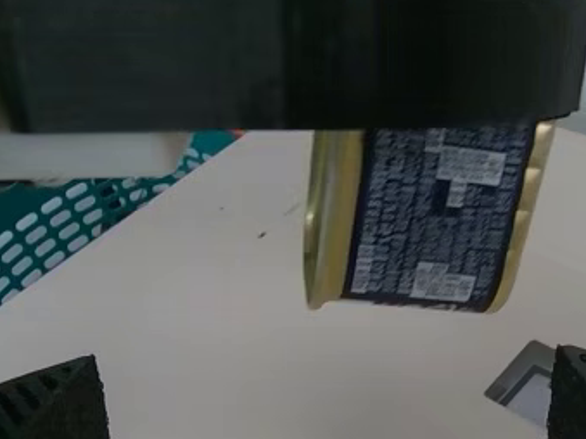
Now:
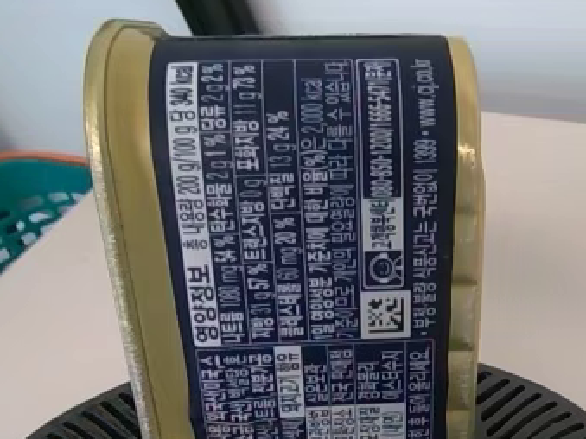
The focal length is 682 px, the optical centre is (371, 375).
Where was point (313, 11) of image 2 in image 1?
hidden
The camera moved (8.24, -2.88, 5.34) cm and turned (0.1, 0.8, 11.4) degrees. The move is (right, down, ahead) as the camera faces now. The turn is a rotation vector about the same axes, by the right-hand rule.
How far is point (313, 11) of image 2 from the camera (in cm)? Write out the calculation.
In image 1: hidden, so can't triangulate
Estimated depth ≈ 52.8 cm
